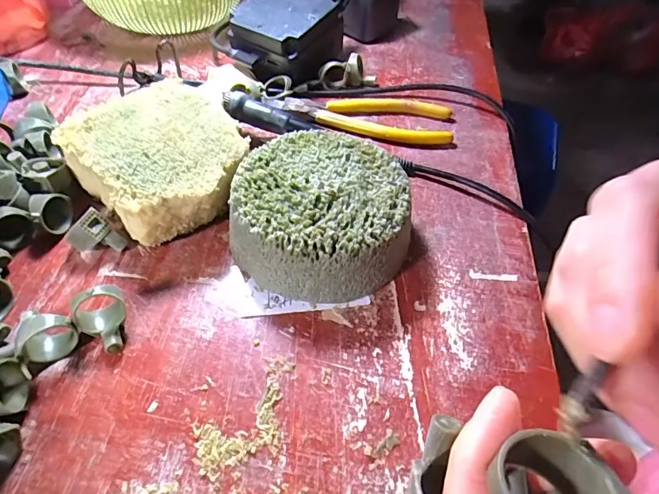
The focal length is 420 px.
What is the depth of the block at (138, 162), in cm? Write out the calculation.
Opposite edges: (117, 97), (203, 225)
Physical size across the view ≈ 10.1 cm
Size in pixels = √((203 - 117)² + (225 - 97)²) = 154 px
Distance = focal length · physical size / size in pixels = 420 · 10.1 / 154 = 27.5 cm
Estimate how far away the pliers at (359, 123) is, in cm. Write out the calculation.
Opposite edges: (267, 102), (452, 144)
Physical size across the view ≈ 15.6 cm
Size in pixels = √((452 - 267)² + (144 - 102)²) = 190 px
Distance = focal length · physical size / size in pixels = 420 · 15.6 / 190 = 34.5 cm
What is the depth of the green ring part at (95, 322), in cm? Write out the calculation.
Opposite edges: (107, 284), (107, 352)
Physical size across the view ≈ 3.5 cm
Size in pixels = 352 - 284 = 68 px
Distance = focal length · physical size / size in pixels = 420 · 3.5 / 68 = 21.6 cm
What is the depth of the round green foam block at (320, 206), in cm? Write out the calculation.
Opposite edges: (229, 217), (411, 217)
Physical size across the view ≈ 10.9 cm
Size in pixels = 411 - 229 = 182 px
Distance = focal length · physical size / size in pixels = 420 · 10.9 / 182 = 25.2 cm
